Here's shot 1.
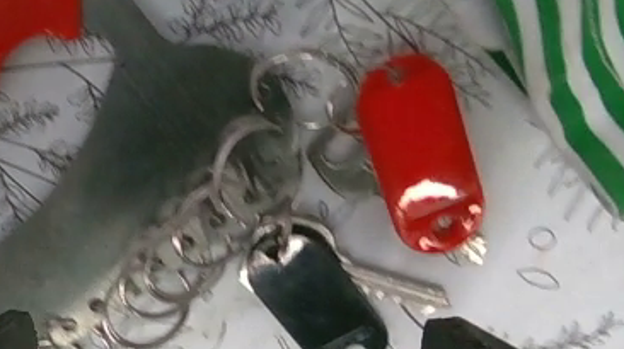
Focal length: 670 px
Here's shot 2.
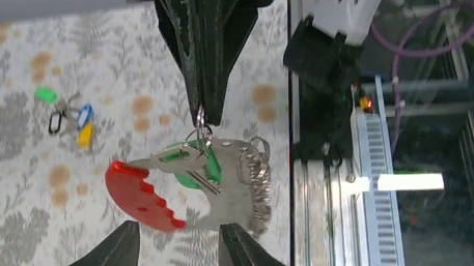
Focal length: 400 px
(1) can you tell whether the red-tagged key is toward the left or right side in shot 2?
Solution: left
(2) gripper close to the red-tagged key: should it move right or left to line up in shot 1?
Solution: right
